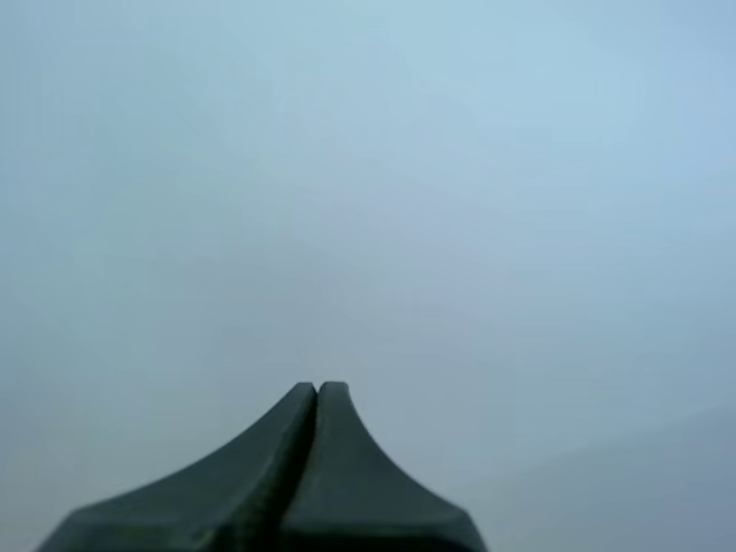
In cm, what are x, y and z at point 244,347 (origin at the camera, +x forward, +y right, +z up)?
(39.9, -11.3, -6.0)

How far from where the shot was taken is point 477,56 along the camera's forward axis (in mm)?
302

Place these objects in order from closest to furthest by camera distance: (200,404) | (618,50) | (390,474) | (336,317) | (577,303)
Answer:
1. (390,474)
2. (618,50)
3. (577,303)
4. (336,317)
5. (200,404)

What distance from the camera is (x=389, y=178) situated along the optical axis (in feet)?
1.098

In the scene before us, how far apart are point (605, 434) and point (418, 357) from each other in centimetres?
16.3

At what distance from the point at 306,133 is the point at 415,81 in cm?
8.9

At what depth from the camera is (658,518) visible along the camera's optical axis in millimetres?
368

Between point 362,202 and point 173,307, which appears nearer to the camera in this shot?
point 362,202

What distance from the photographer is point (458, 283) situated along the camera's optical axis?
0.346 meters

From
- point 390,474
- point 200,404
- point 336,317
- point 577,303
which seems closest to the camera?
point 390,474

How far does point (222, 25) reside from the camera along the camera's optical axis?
1.085 ft

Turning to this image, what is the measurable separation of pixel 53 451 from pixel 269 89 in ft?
1.487

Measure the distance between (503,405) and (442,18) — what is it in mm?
295

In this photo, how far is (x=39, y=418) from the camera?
47.4cm

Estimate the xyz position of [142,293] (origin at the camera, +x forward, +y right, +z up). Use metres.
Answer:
(0.405, -0.209, -0.012)

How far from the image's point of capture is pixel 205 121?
0.351m

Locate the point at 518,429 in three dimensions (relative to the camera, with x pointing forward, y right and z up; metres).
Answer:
(0.371, 0.123, -0.125)

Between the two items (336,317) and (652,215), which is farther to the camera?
(336,317)

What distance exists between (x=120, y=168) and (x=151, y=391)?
21.2 centimetres

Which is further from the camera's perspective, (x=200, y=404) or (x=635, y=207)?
(x=200, y=404)

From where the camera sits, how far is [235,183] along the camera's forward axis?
36.0 cm

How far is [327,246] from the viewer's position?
0.358 meters

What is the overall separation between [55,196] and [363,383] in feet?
1.062
